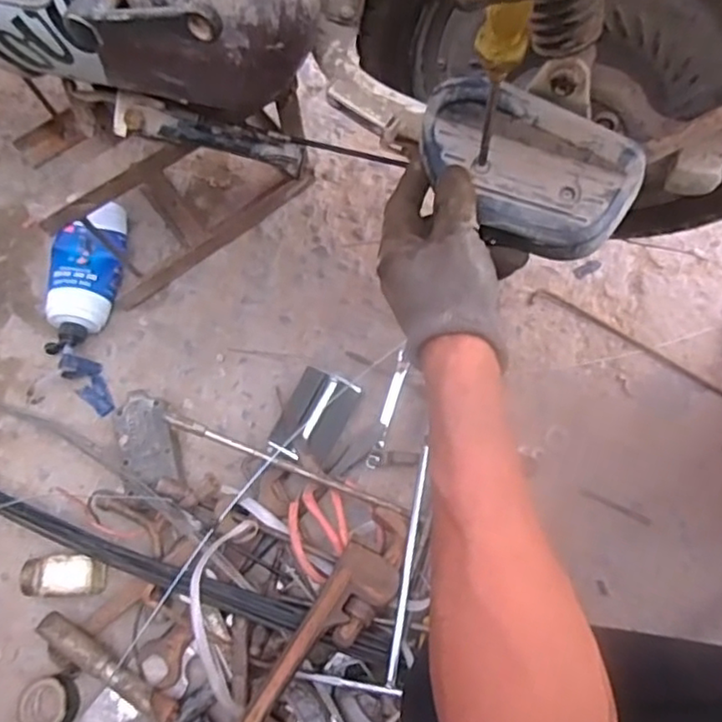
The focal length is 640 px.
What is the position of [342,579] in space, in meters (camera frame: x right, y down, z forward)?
(-0.018, 0.209, 0.613)

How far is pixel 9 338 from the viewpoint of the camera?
776 mm

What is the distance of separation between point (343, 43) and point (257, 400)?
0.396m

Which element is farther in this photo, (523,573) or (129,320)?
(129,320)

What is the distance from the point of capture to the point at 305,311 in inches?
30.43

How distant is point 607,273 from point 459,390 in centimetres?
47.9

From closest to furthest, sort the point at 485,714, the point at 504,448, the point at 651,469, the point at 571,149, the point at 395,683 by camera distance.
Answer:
the point at 485,714 < the point at 504,448 < the point at 571,149 < the point at 395,683 < the point at 651,469

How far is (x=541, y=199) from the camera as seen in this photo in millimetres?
419

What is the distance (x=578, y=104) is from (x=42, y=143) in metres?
0.728

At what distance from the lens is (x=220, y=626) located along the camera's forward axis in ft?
2.066

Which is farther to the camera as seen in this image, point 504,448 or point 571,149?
point 571,149

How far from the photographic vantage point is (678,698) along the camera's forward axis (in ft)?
1.205

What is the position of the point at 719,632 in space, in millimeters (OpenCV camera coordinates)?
(363, 275, 650)

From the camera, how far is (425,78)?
0.530 meters

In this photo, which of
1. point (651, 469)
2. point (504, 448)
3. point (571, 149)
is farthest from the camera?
point (651, 469)

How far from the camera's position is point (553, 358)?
737 millimetres

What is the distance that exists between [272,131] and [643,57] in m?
0.292

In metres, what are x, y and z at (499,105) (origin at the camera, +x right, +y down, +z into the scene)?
(0.088, -0.163, 0.408)

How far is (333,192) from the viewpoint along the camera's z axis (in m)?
0.827

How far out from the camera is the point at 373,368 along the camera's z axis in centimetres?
73.8

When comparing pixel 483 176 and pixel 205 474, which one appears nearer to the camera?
pixel 483 176

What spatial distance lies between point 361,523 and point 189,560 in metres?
0.179

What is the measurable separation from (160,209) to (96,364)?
21.2 centimetres
